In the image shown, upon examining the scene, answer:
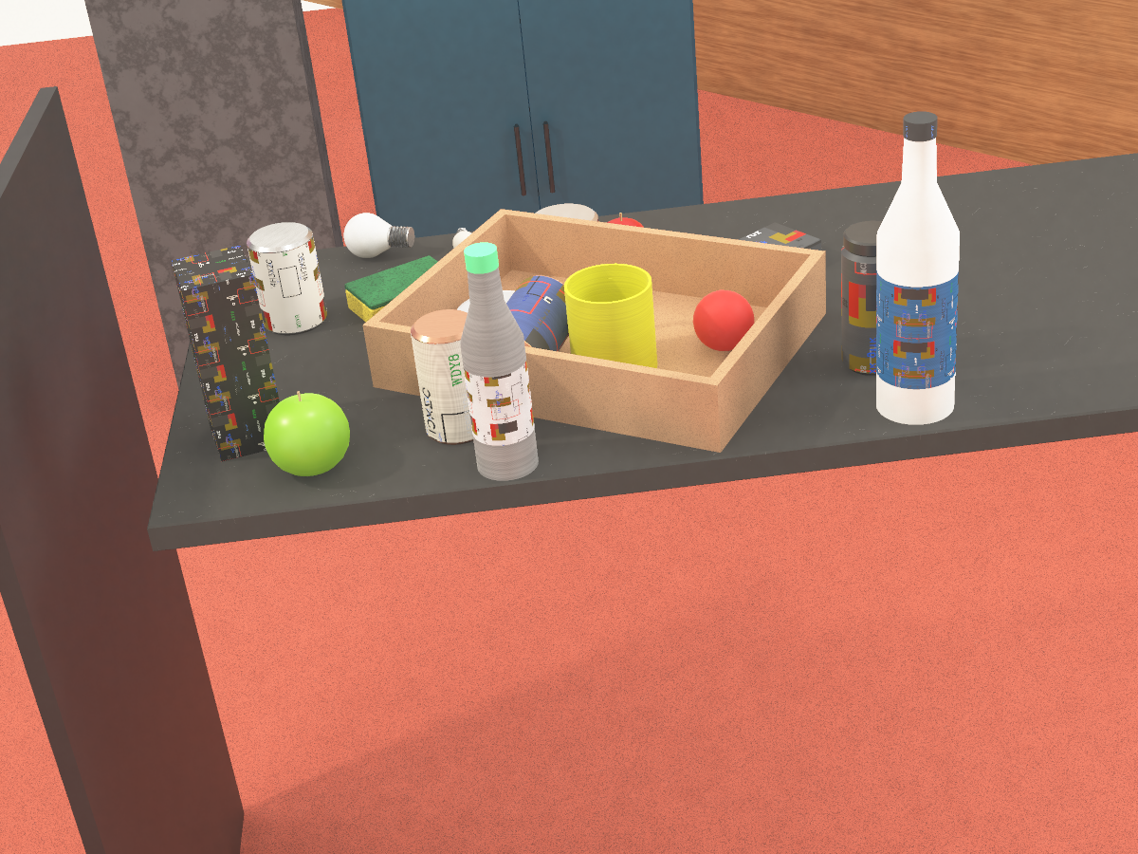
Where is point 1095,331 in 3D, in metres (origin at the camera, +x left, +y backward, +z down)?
(-0.550, -1.776, -0.100)

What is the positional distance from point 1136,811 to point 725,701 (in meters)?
0.643

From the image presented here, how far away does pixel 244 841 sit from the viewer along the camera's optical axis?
255.8cm

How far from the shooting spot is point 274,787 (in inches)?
104.47

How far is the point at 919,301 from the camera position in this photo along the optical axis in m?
1.583

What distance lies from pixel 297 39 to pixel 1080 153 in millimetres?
2084

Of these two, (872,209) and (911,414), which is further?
(872,209)

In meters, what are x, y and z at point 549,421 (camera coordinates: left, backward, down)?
(0.020, -1.720, -0.005)

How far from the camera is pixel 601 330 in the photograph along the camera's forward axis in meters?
1.725

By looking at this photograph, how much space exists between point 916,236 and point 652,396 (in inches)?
11.47

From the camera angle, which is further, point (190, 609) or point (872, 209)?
point (190, 609)

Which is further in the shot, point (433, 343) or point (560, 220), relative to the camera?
point (560, 220)

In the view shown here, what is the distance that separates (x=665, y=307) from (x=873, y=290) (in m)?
0.292

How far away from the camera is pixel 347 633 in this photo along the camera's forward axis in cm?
297.1

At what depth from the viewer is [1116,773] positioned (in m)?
2.515

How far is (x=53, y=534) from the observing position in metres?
1.765

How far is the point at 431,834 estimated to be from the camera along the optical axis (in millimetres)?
2535
